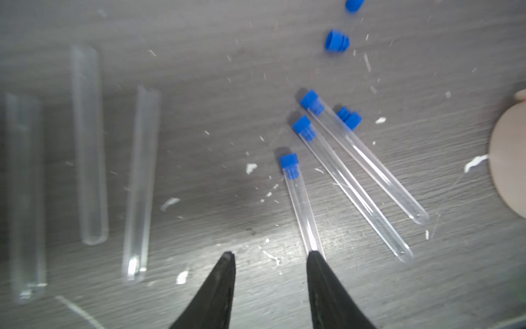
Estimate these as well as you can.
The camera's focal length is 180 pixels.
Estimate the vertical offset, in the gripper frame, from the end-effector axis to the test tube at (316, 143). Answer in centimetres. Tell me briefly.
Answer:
Go 2.2 centimetres up.
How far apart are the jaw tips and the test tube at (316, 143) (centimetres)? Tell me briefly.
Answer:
Around 11.3 centimetres to the test tube at (316, 143).
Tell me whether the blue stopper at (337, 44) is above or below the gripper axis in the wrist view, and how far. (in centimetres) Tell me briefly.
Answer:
About 10.0 centimetres up.
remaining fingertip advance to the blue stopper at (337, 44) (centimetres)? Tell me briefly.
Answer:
Roughly 13.8 centimetres.
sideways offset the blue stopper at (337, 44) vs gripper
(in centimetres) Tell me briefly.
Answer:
It's 6.7 centimetres to the right.
